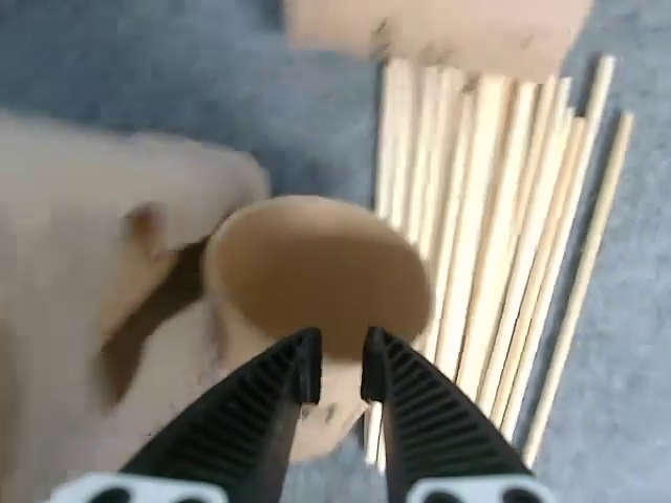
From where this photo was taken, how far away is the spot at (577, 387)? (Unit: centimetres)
22.3
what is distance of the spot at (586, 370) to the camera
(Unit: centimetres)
22.1
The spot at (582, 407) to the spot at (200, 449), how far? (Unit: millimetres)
200
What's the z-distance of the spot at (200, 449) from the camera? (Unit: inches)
3.3
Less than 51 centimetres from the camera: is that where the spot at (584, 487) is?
Yes.
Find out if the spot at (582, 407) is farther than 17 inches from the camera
No.
